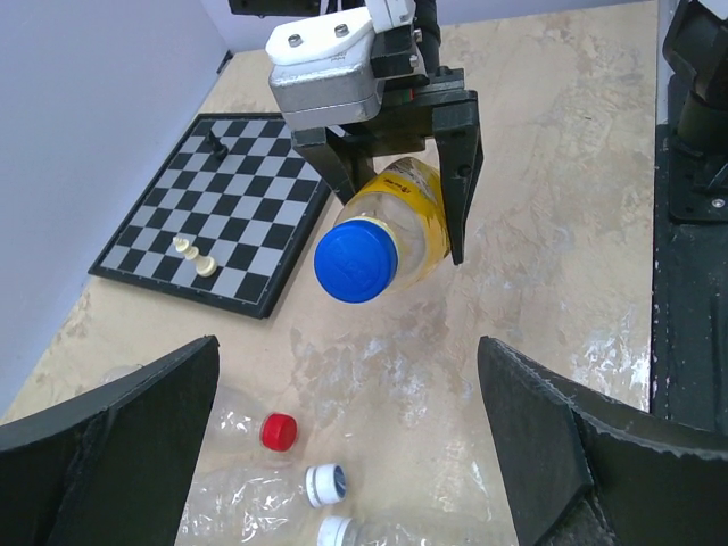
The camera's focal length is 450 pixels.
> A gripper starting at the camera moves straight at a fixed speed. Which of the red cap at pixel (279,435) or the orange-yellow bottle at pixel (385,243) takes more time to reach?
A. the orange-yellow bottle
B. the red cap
B.
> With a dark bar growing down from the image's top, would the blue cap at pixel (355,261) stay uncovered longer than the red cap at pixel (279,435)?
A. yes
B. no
B.
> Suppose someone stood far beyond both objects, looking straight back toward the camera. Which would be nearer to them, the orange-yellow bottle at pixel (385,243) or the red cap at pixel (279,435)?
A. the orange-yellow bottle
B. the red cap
B.
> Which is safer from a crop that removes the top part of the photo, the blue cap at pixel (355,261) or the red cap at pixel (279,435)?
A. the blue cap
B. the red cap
B.
